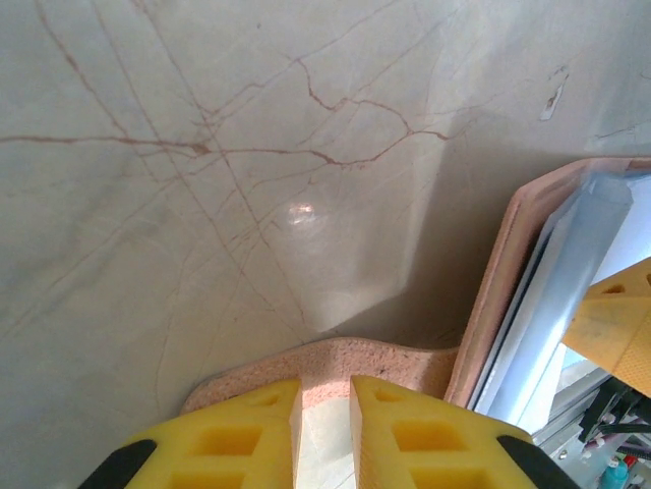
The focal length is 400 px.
Using depth, how far is the spot at pixel (565, 156) from the spot at pixel (317, 276)? Use cm.

approx. 8.5 centimetres

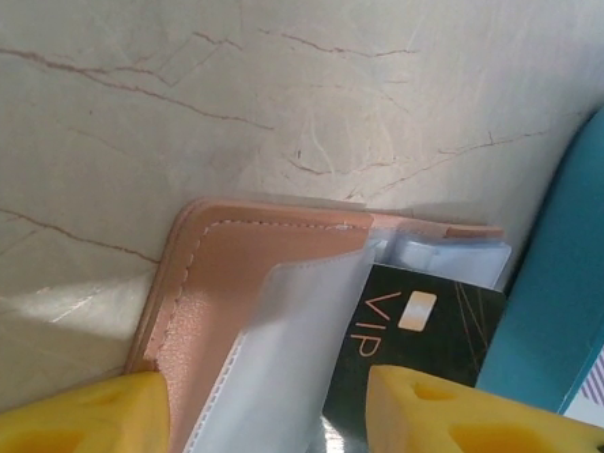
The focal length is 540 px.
Using depth, how far is the spot at pixel (274, 400) from the spot at pixel (595, 116)? Use cm.

approx. 20.8 centimetres

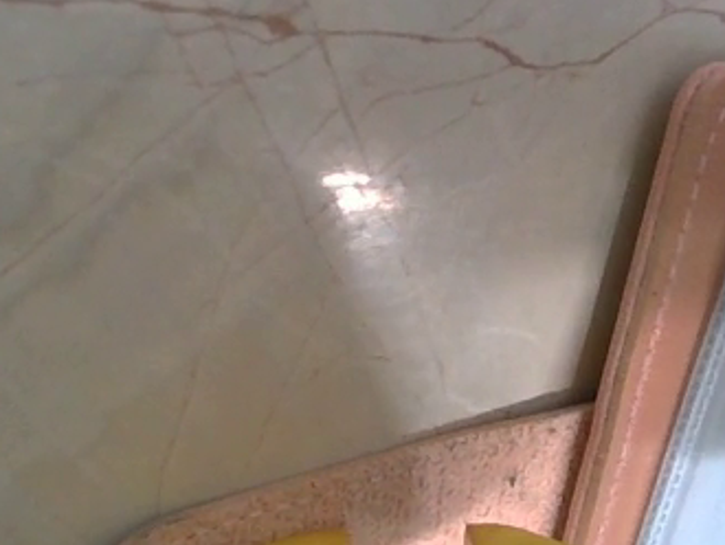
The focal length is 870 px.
Using depth, how far is the spot at pixel (310, 82) from the spot at pixel (20, 491)? Use cm.

approx. 4.1 centimetres

